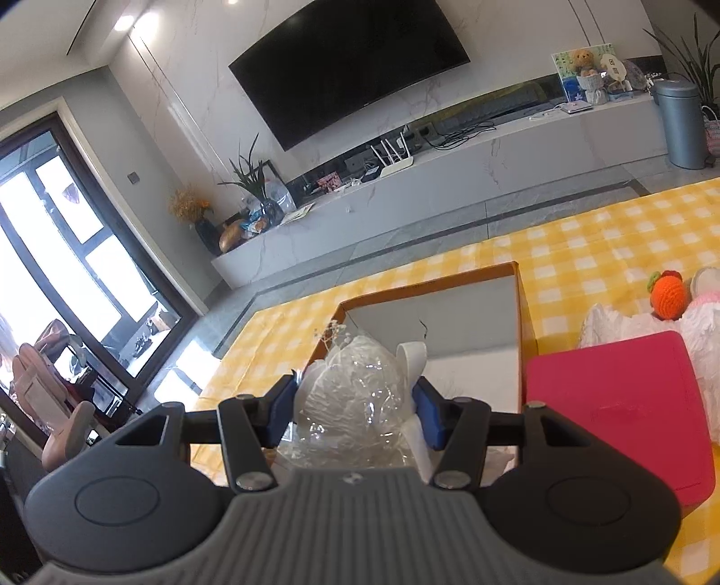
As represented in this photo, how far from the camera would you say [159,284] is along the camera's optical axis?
2.315 m

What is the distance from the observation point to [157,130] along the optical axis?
2007mm

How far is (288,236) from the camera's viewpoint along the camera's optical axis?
6.688 ft

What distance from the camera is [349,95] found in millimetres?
1492

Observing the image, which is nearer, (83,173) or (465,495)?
(465,495)

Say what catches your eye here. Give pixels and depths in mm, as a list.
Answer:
- yellow-and-white checked tablecloth (584,243): 403 mm

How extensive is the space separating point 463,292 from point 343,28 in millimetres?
1622

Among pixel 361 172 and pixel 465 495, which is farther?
pixel 361 172

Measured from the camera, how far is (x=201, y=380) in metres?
1.650

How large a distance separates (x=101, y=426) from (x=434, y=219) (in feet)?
6.970

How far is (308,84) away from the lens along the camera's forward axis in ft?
4.907

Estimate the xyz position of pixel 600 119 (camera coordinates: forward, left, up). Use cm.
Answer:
(104.5, -110.1, 81.9)

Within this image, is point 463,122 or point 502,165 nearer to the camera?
point 502,165

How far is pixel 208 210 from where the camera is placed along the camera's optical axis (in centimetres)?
234.2

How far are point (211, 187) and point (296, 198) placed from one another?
70.8cm

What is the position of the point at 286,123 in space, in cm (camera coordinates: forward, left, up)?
(168.0, 38.8, 100.3)

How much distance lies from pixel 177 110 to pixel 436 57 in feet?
5.784

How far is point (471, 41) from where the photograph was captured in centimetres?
120.0
